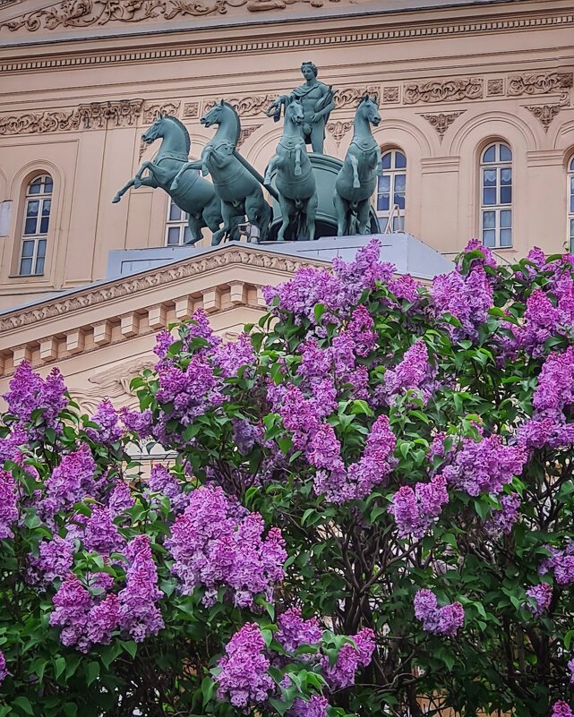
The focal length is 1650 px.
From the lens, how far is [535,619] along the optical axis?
36.7ft

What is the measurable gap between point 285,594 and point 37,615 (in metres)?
2.52

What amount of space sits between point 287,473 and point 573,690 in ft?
8.30

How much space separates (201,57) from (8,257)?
6327mm

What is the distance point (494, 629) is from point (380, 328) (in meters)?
2.37

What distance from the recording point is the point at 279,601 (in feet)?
37.1

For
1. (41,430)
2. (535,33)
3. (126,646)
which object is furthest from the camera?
(535,33)

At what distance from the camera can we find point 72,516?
35.3ft

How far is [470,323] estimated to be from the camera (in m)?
12.2

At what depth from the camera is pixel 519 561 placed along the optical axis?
439 inches

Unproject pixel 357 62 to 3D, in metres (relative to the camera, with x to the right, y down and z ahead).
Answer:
(1.57, -6.57, 36.53)

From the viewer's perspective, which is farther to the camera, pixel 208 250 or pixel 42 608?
pixel 208 250

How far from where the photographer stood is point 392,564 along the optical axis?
11.2 metres

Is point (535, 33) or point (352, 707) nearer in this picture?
point (352, 707)

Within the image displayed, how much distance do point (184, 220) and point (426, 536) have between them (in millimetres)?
26237

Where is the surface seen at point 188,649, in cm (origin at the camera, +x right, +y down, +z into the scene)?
(-64, 188, 1066)

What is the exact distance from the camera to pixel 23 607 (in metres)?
10.4

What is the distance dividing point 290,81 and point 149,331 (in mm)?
11576

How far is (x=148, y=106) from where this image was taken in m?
37.7

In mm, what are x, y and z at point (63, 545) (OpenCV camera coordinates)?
(-1376, 1150, 10133)

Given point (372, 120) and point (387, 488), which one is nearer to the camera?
point (387, 488)

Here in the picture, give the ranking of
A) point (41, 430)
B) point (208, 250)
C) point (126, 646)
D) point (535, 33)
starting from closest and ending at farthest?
point (126, 646) → point (41, 430) → point (208, 250) → point (535, 33)

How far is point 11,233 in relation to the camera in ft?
123
